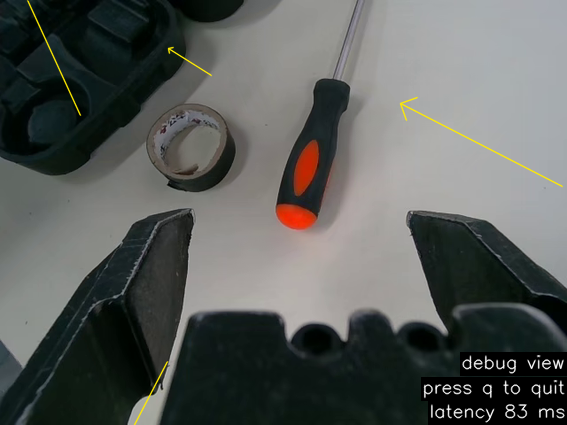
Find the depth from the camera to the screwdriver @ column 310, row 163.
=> 19.8 centimeters
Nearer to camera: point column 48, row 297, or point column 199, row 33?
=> Point column 48, row 297
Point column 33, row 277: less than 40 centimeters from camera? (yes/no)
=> Yes
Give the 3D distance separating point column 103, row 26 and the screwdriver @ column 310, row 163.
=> 17.5 centimeters
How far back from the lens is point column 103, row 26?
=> 23.8 centimeters
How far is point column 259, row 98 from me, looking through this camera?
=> 23.8 centimeters
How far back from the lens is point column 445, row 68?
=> 22.8 centimeters
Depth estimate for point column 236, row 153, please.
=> 22.7 centimeters
